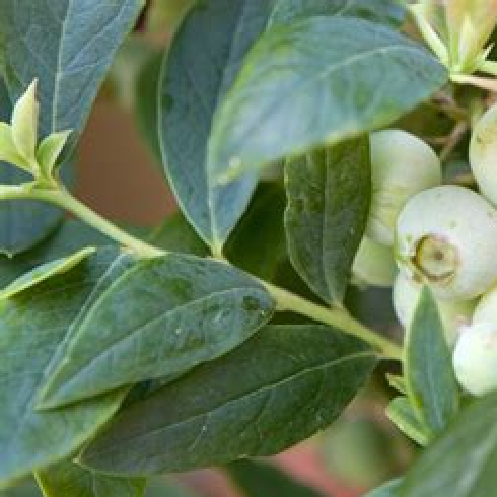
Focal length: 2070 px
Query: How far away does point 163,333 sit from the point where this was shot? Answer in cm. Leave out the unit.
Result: 20.5
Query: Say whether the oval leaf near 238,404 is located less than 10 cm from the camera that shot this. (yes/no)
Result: no
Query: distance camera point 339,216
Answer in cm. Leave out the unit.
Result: 22.2
